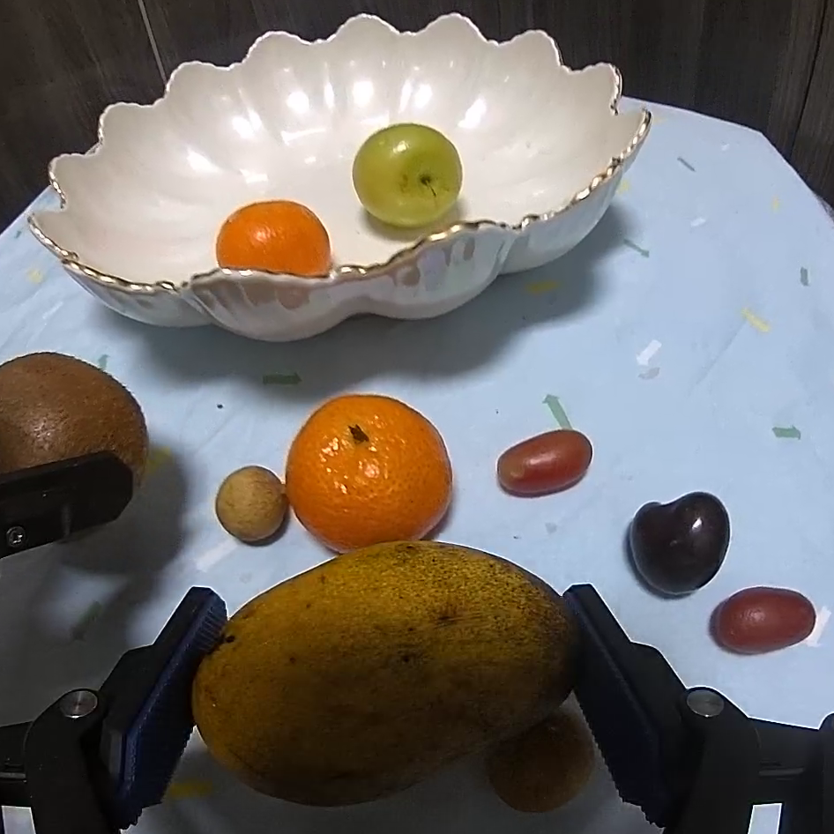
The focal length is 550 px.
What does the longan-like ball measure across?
2.3cm.
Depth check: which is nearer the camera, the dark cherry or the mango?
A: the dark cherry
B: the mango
B: the mango
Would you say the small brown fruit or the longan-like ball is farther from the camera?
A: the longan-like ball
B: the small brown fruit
A: the longan-like ball
